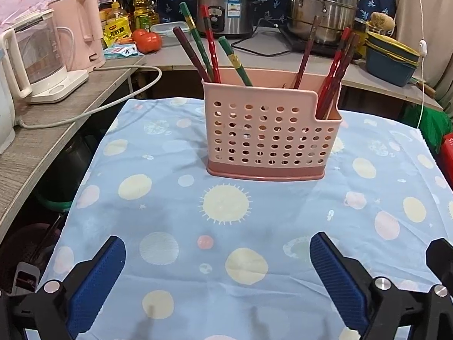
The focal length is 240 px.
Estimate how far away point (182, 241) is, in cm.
27.5
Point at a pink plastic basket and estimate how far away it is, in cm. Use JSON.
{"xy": [265, 132], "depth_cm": 29.3}
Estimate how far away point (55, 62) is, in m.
0.427
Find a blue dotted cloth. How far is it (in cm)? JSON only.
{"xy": [218, 317], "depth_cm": 20.6}
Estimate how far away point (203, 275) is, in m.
0.243
